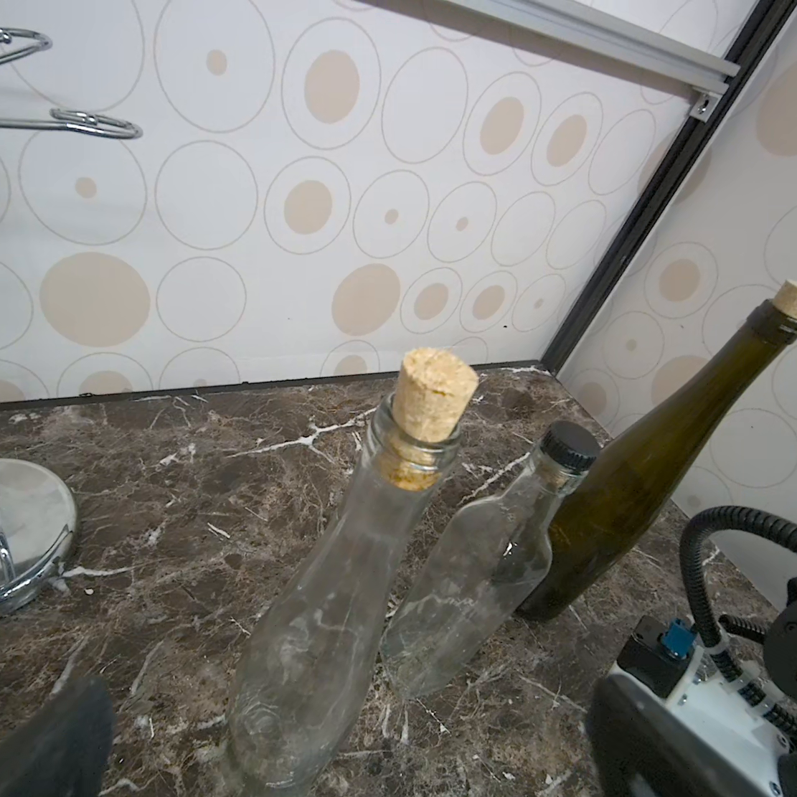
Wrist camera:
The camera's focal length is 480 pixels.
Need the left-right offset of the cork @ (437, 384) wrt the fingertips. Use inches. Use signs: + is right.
1.0

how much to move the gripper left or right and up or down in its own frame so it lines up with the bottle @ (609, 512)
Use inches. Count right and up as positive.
8.5, -5.9

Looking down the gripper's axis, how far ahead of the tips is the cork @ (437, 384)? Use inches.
2.4

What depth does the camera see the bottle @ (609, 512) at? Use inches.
15.7

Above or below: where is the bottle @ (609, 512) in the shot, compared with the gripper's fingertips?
above

